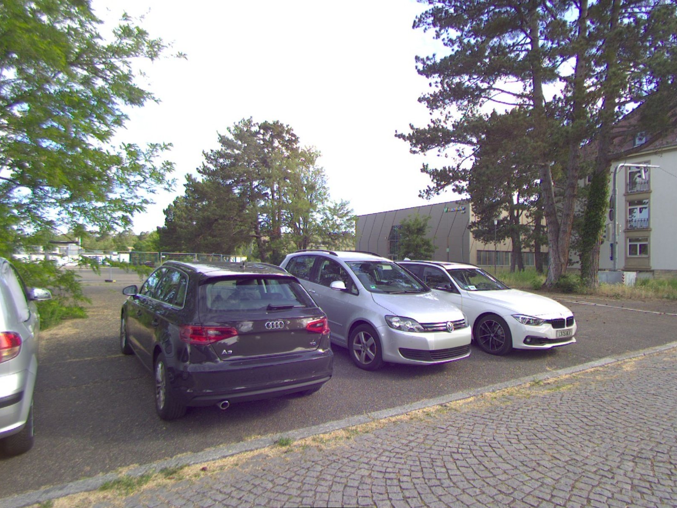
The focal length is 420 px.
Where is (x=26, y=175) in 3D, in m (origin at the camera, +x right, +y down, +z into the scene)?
(-6.15, -1.49, 8.07)

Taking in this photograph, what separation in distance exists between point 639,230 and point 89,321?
47764 millimetres

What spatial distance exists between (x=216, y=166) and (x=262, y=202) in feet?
31.5

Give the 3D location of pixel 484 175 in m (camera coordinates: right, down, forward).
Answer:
(5.62, -2.93, 16.23)

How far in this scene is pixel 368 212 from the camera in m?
77.5

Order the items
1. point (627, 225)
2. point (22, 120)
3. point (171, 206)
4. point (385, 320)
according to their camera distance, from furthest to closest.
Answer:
1. point (171, 206)
2. point (627, 225)
3. point (22, 120)
4. point (385, 320)

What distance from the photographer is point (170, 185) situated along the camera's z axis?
9077 mm

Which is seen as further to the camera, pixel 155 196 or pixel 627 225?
pixel 627 225

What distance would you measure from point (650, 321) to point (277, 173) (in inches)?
1745

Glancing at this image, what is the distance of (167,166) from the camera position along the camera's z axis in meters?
11.2

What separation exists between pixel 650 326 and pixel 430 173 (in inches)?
378

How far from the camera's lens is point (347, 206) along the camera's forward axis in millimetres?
45476

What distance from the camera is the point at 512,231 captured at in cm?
4152

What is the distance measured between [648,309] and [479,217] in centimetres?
3824

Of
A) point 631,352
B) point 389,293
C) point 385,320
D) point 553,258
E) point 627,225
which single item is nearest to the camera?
point 385,320

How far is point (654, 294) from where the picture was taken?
16385 millimetres

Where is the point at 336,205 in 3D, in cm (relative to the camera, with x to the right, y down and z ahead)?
(-24, -525, 4652)

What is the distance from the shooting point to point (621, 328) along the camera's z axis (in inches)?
364

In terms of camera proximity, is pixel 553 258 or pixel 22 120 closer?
pixel 22 120

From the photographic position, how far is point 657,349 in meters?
7.89

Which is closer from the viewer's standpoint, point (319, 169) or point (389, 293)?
point (389, 293)

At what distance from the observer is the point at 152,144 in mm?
8981

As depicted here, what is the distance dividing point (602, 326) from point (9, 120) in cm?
1211
